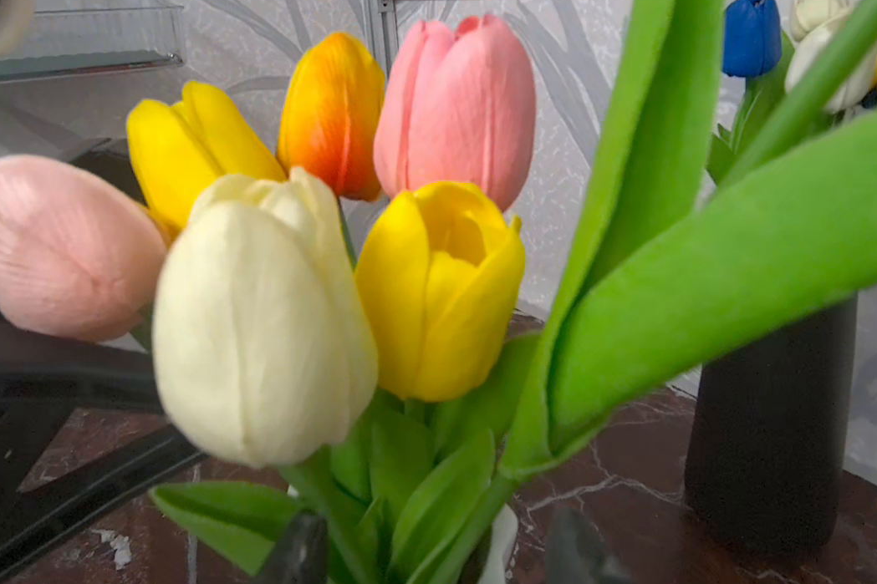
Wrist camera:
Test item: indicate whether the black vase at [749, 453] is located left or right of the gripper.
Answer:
right
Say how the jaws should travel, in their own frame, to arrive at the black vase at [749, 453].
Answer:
Right by 0.215 m, then down by 0.215 m, then forward by 0.203 m
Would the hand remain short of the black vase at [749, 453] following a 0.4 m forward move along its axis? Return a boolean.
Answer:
False
